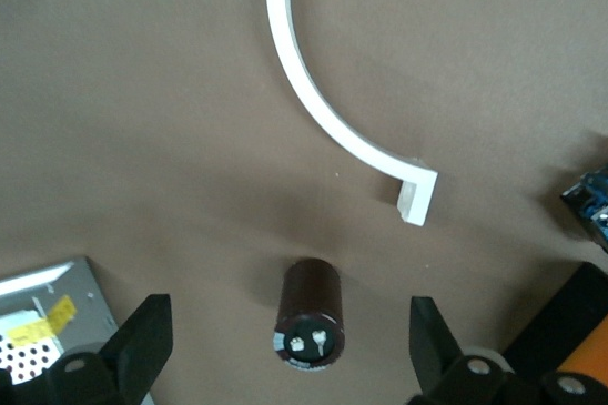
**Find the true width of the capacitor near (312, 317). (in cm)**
Roughly 2.7 centimeters.

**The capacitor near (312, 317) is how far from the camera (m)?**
Estimated at 0.176 meters.

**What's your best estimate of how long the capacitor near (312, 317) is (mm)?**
Roughly 52 millimeters.

